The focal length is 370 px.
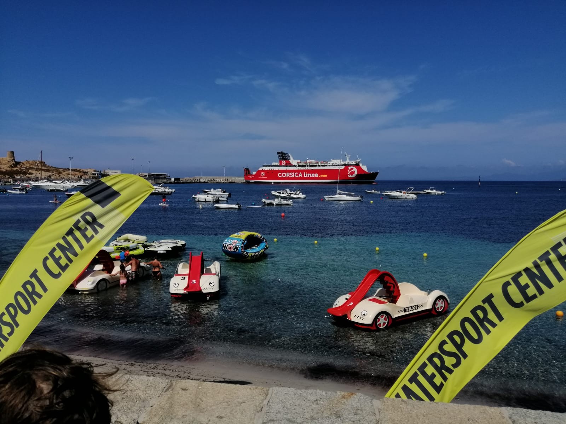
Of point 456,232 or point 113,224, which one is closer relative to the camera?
point 113,224

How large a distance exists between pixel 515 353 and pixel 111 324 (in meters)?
13.9

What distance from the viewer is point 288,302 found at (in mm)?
16312

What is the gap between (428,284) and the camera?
64.0 feet

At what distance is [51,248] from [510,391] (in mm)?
10715

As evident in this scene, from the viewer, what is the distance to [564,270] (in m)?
3.27

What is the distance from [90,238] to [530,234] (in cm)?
455

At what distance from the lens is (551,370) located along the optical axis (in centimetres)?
1048

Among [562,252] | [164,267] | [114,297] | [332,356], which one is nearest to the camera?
[562,252]

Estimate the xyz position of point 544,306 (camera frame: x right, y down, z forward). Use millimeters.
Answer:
(2404, 873, 3377)

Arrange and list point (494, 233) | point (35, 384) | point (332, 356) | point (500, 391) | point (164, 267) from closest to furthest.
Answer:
point (35, 384) → point (500, 391) → point (332, 356) → point (164, 267) → point (494, 233)

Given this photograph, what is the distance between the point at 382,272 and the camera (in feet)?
43.1

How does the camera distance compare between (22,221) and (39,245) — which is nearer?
(39,245)

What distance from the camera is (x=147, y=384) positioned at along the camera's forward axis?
440 centimetres

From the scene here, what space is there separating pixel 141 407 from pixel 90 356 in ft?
28.2

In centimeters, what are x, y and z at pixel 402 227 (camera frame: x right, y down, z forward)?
(1444, 190, 4431)

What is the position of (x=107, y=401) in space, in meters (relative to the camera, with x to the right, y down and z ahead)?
(-0.61, 0.66, 1.27)

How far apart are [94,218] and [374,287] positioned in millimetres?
16434

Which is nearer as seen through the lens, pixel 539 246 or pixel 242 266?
pixel 539 246

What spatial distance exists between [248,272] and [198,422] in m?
18.4

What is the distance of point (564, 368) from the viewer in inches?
419

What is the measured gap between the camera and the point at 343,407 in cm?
379

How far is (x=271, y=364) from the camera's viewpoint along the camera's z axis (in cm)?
1070
